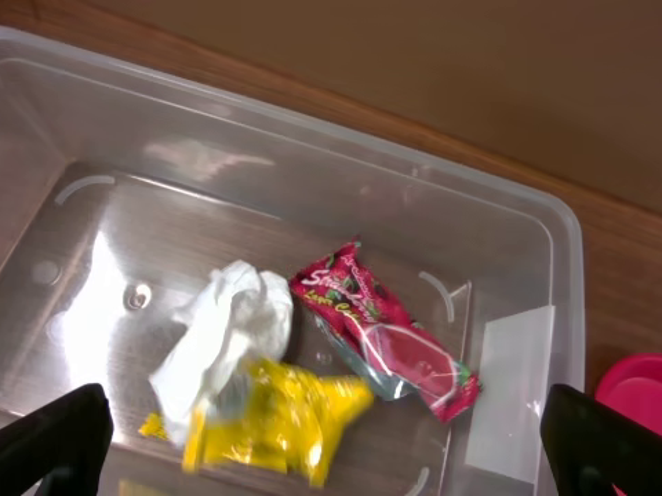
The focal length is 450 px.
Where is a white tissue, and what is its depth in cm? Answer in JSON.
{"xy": [236, 316], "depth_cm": 23.6}
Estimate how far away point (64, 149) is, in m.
0.29
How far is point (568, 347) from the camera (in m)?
0.20
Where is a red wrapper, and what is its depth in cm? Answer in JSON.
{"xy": [337, 287], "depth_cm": 25.6}
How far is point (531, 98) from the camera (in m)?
0.30
